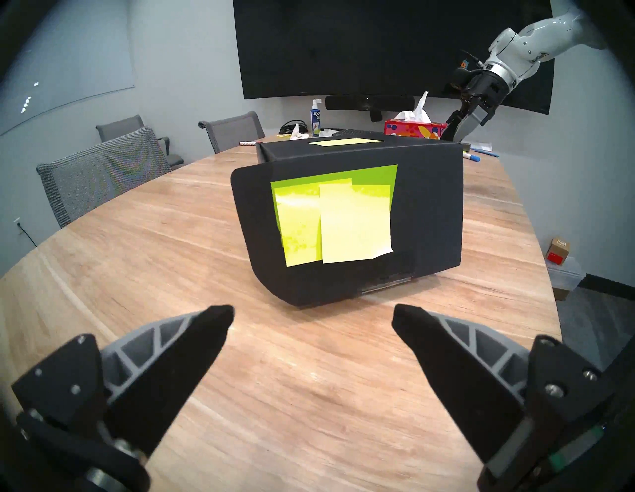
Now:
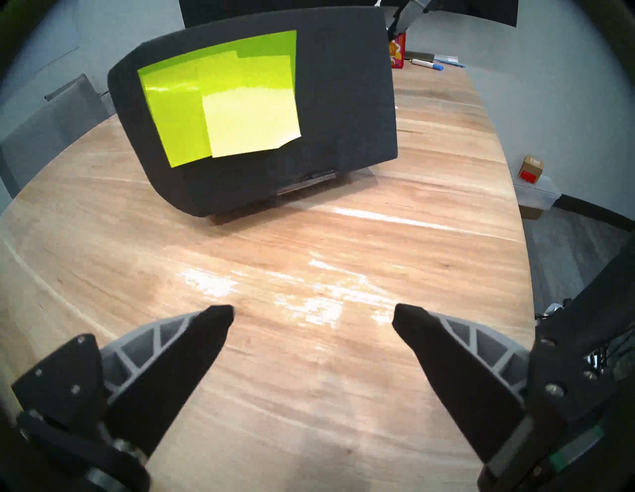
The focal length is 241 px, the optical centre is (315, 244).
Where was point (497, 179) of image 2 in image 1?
[539, 283]
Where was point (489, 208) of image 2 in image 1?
[533, 313]
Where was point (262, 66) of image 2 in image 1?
[369, 192]
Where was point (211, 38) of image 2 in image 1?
[333, 165]
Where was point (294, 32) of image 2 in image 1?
[396, 166]
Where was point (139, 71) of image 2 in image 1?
[272, 183]
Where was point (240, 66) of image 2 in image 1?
[353, 191]
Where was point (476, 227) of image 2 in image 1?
[524, 331]
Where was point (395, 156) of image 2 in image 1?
[458, 264]
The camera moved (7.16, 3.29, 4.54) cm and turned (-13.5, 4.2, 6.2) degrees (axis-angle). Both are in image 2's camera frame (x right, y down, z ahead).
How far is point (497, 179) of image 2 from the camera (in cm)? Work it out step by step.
Same point in image 1: (539, 283)
Lens distortion: too large to triangulate
Depth ≈ 28.6 cm
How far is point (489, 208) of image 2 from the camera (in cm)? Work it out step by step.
Same point in image 1: (533, 313)
Lens distortion: too large to triangulate
Depth ≈ 25.0 cm
